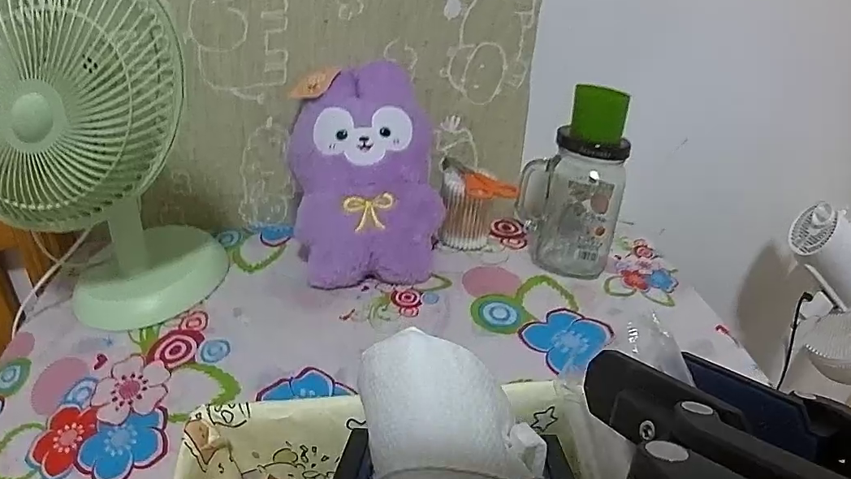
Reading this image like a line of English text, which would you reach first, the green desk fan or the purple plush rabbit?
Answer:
the green desk fan
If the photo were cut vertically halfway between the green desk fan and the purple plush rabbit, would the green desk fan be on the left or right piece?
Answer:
left
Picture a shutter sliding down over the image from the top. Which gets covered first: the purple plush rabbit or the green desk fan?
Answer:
the green desk fan
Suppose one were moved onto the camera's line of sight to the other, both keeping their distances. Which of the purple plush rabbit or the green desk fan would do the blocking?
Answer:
the green desk fan
